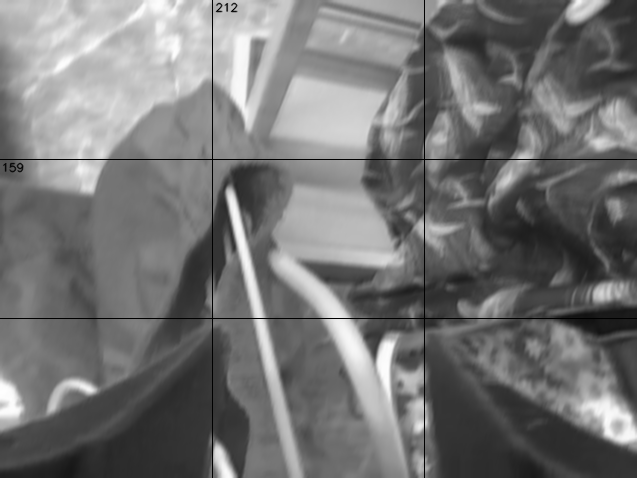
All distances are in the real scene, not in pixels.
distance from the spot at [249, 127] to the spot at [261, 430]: 11.6 in
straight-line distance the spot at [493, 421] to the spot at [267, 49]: 15.0 in
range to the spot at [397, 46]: 27.4 in
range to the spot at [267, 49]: 16.7 in
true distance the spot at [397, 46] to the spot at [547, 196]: 14.9 in
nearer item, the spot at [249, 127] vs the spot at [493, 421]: The spot at [493, 421]
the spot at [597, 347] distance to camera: 22.2 in
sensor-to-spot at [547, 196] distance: 14.9 in
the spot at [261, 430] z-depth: 10.1 in
